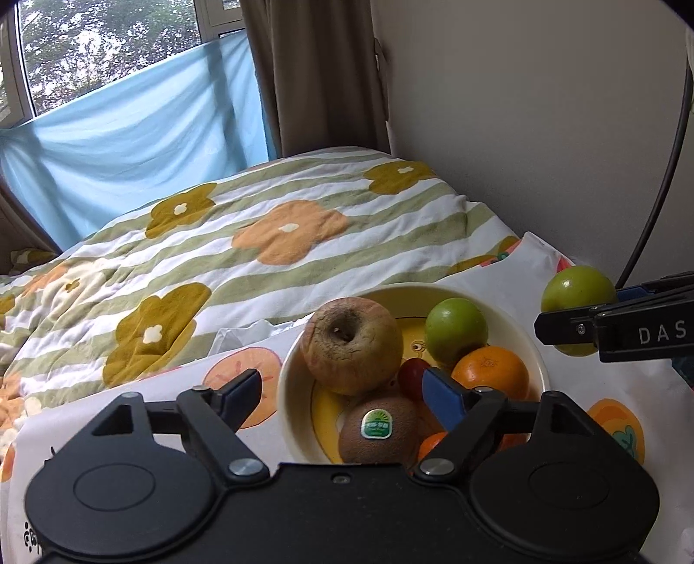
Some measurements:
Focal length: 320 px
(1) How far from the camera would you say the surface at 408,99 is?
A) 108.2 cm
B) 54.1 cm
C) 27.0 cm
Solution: A
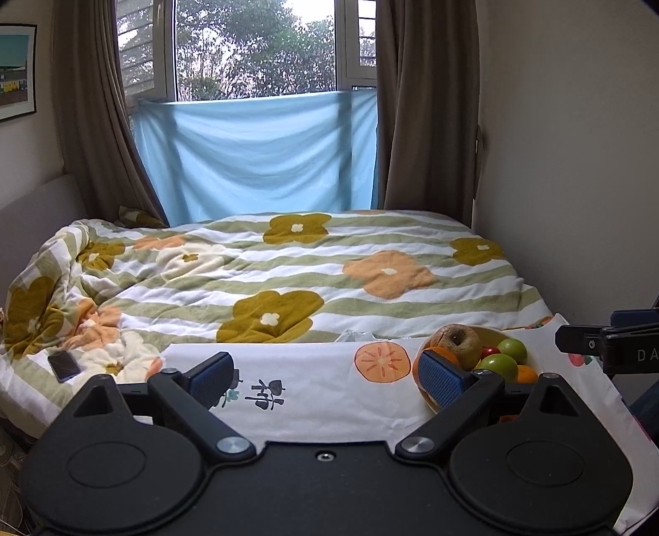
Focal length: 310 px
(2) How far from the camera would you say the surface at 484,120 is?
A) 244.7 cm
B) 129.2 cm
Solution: B
